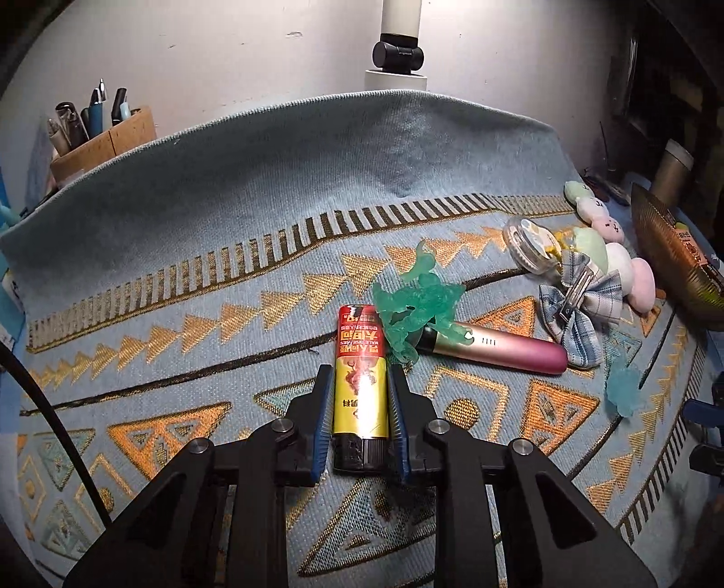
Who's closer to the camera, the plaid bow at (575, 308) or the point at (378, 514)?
the point at (378, 514)
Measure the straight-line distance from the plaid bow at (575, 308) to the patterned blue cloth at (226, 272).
23.2 cm
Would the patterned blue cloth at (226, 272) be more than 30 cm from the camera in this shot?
no
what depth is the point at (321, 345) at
14.1 cm
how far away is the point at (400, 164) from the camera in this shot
18.9 cm
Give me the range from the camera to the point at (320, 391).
9.8 cm
